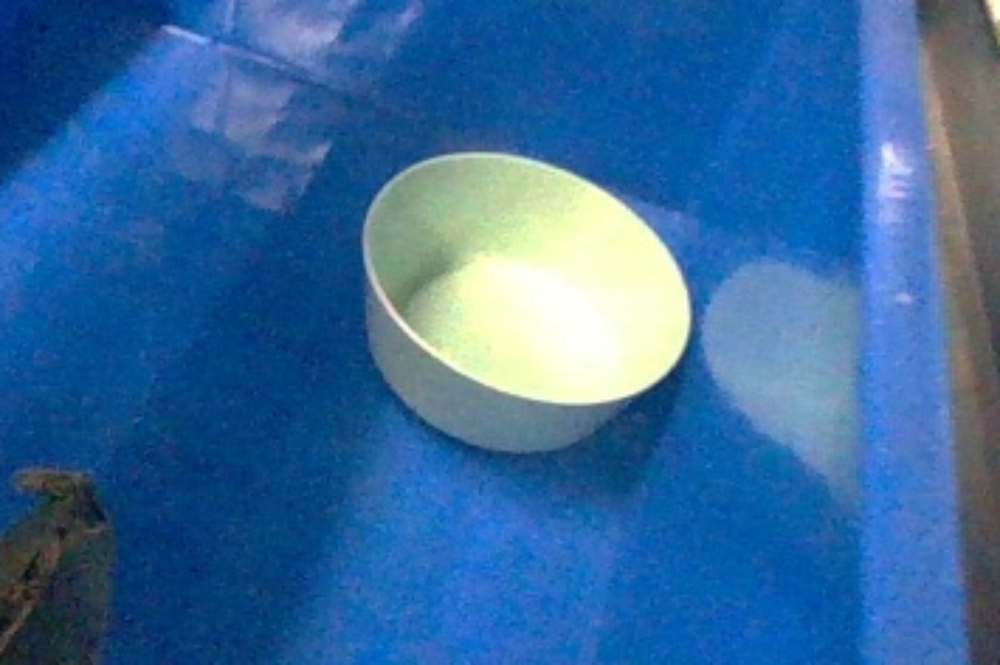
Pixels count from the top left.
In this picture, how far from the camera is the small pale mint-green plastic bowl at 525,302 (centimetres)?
Maybe 45.0 cm.
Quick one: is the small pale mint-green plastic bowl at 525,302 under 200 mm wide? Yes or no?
yes
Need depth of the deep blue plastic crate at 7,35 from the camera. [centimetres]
About 48.8 cm.
